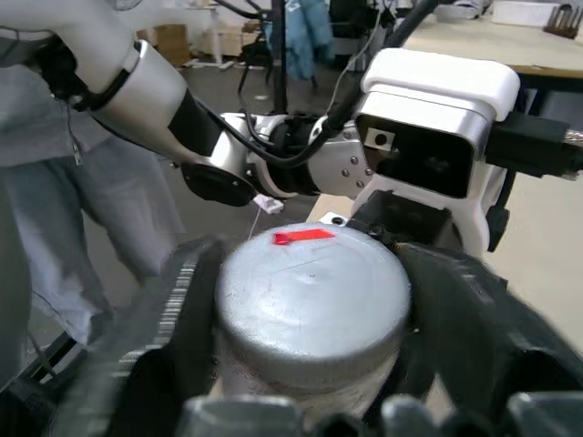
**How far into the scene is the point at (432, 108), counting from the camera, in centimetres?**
around 11.2 centimetres

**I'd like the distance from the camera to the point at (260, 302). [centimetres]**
around 8.3 centimetres

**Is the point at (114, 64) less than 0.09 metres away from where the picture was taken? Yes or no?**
no

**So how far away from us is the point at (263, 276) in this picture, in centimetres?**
around 8.9 centimetres

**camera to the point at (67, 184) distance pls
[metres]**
around 0.805 metres

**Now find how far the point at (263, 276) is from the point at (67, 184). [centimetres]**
around 87.0 centimetres

